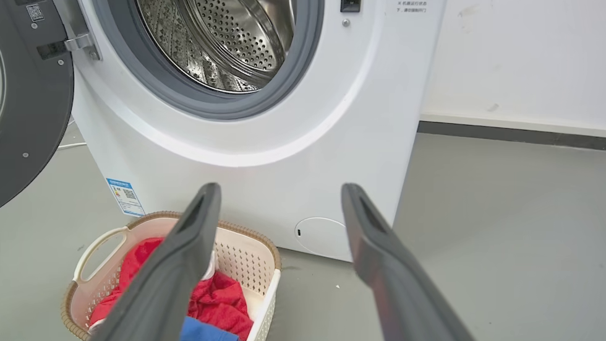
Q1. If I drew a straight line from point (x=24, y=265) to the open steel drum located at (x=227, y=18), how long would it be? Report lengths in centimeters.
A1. Somewhere around 75.8 centimeters.

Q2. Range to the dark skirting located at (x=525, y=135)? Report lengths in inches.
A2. 38.4 inches.

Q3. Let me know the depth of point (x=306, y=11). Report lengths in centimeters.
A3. Roughly 36.6 centimeters from the viewpoint.

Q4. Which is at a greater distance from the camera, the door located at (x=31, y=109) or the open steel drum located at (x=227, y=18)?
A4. The open steel drum.

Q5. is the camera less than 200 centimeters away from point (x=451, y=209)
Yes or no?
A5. Yes.

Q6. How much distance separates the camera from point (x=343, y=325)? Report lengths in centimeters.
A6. Approximately 53.9 centimeters.

